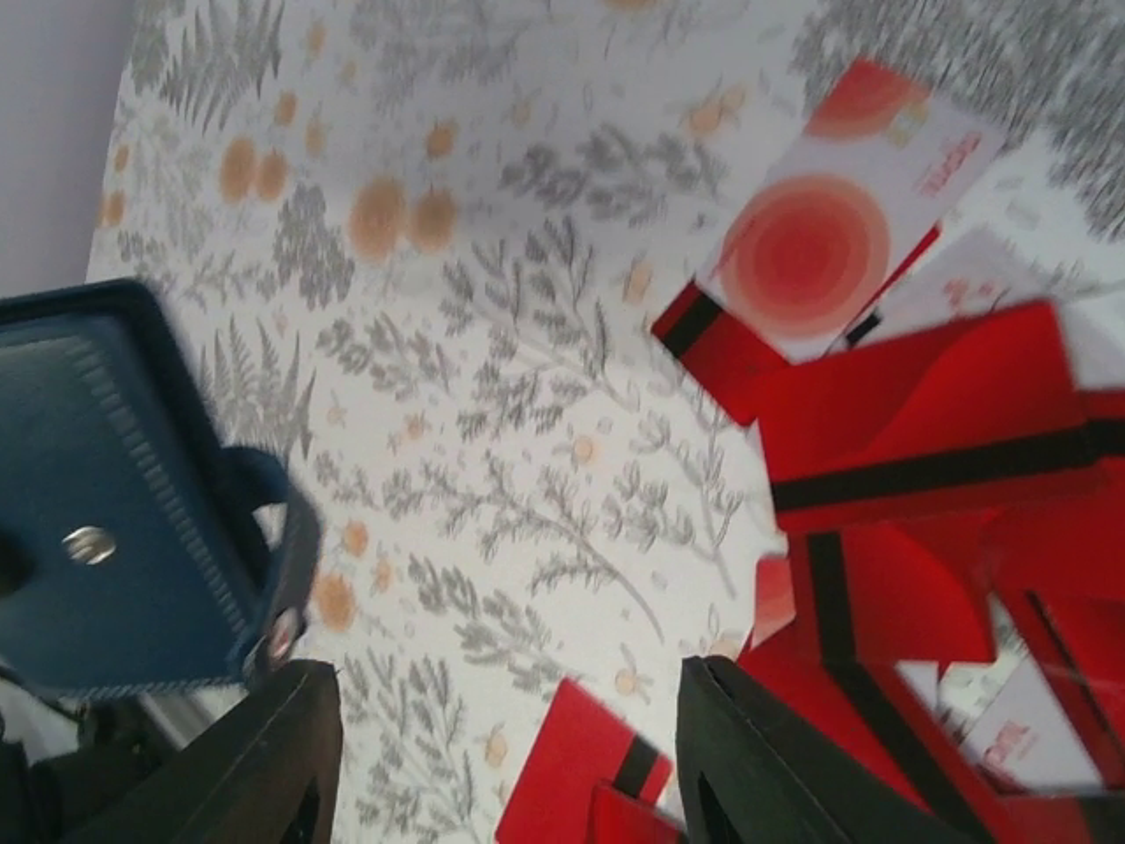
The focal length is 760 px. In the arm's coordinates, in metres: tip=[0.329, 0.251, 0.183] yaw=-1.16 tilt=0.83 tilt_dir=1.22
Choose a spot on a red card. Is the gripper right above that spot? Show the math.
Red card: at (920, 426)
Going straight down, the gripper lands at: (880, 579)
Gap right in the image ≈ 0.013 m
Gap up in the image ≈ 0.045 m
Image right, in the arm's axes = (cos(yaw), sin(yaw)) = (cos(-1.16), sin(-1.16)) = (0.399, -0.917)
Image up, in the arm's axes = (-sin(yaw), cos(yaw)) = (0.917, 0.399)
Move = gap right * image right + gap up * image up = 0.013 * (0.399, -0.917) + 0.045 * (0.917, 0.399) = (0.046, 0.006) m
Target = tip + move = (0.329, 0.251) + (0.046, 0.006) = (0.375, 0.257) m
Length of the move = sqrt(0.046^2 + 0.006^2) = 0.046 m
Lined up (within 0.02 m)? 0.046 >= 0.02, so no
